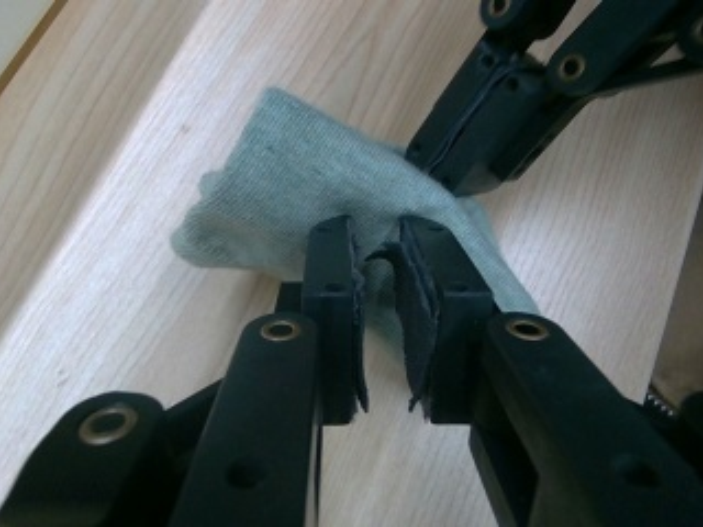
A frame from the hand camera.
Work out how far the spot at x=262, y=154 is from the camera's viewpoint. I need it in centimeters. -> 8.3 centimeters
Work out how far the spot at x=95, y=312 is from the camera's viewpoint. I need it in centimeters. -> 13.4 centimeters
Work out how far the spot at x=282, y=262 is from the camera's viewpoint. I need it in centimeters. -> 9.9 centimeters
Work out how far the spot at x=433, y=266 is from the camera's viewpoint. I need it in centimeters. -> 7.4 centimeters
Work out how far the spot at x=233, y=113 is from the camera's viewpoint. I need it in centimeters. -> 15.2 centimeters
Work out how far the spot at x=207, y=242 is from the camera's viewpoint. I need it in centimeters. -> 9.6 centimeters
